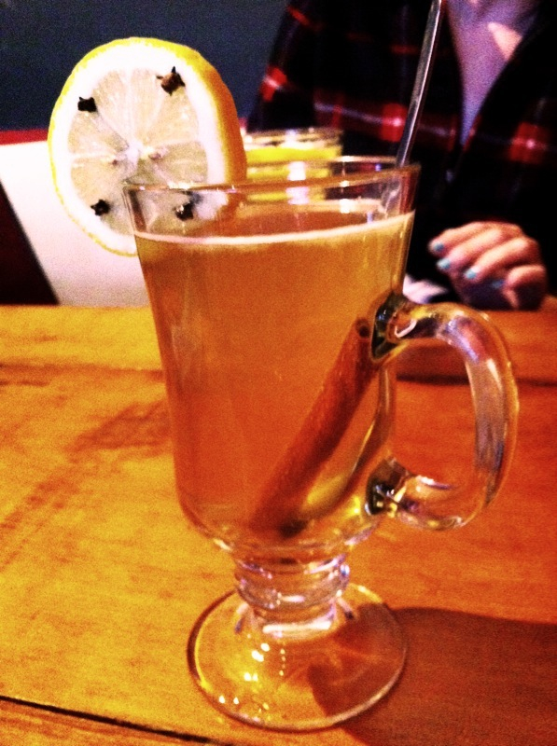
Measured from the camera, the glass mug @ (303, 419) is 0.28 meters away.
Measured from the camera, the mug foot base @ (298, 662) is 0.30 meters away.
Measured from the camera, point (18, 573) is 0.32 meters away.
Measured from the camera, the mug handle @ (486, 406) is 0.26 meters away.
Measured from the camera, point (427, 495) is 0.28 meters away.
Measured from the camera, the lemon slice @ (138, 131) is 0.31 meters away.
